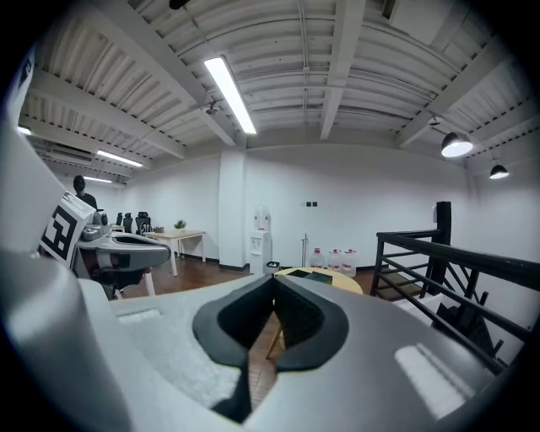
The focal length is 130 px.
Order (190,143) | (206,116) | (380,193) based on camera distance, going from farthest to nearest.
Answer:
(190,143)
(380,193)
(206,116)

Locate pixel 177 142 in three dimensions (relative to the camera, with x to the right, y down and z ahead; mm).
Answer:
(-2279, -1785, 2333)

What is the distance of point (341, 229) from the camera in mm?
2171

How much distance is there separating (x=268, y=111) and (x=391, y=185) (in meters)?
2.64

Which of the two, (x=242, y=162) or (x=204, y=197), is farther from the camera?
(x=204, y=197)

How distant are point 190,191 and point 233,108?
2265mm

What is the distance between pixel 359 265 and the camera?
211.4 centimetres

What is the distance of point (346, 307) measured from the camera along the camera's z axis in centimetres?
6.3

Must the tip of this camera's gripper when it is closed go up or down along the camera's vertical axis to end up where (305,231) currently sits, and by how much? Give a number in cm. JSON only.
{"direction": "down", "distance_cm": 20.2}

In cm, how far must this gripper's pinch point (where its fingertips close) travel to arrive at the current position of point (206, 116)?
225.0

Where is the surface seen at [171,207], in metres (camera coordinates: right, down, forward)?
(-2.677, -0.254, 2.812)

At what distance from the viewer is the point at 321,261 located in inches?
82.66

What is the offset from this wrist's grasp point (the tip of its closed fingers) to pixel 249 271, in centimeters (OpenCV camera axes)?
(-46.2, 95.9, 217.6)

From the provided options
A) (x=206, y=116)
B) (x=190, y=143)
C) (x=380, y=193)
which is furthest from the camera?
(x=190, y=143)

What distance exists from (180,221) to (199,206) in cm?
55.6

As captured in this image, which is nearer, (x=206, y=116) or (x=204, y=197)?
(x=206, y=116)

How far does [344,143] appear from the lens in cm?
206.0

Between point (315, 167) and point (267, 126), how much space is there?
4.019ft

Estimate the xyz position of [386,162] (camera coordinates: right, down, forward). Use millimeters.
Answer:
(2260, -1111, 1952)

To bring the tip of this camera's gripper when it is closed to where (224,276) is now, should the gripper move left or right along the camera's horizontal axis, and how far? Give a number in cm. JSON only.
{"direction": "left", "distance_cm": 85.8}

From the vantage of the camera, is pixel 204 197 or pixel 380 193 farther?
pixel 204 197

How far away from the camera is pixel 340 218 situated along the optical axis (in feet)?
7.13

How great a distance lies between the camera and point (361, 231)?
210.2cm

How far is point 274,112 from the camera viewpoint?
175.0 cm

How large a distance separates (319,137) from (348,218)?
5.382 feet

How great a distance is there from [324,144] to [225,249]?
2.74 metres

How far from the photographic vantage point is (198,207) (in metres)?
2.65
